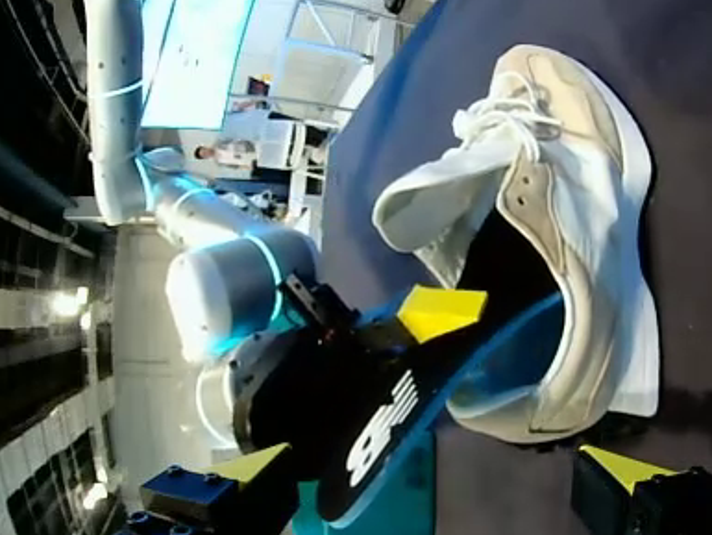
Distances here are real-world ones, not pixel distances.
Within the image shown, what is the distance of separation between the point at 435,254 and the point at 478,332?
0.080 m

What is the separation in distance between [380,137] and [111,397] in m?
8.337

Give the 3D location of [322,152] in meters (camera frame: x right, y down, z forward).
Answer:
(-0.368, -1.163, 3.876)

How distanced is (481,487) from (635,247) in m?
0.274

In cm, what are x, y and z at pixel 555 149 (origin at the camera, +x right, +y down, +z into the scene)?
(10.7, -6.9, 19.0)

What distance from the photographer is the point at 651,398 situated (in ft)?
0.541

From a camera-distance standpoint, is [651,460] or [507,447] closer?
[651,460]

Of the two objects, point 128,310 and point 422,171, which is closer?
point 422,171

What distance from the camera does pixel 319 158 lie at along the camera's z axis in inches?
153.00

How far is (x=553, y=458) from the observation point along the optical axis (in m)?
0.245

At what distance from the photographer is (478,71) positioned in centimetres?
39.7

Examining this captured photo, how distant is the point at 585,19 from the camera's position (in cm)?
23.9

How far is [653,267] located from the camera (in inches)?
7.29

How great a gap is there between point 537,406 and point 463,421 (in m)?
0.037

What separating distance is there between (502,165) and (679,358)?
15.0 centimetres

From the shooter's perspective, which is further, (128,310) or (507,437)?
(128,310)

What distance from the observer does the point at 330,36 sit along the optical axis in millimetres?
3127

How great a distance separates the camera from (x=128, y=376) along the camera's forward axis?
22.104 ft

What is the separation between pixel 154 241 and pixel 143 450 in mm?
4219

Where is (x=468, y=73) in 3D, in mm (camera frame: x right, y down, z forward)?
(123, -237, 415)

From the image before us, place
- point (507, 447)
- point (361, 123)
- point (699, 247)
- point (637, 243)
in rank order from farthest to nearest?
point (361, 123) → point (507, 447) → point (637, 243) → point (699, 247)

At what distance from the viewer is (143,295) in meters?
6.814

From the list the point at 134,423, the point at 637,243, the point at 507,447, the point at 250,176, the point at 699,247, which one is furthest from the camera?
the point at 134,423
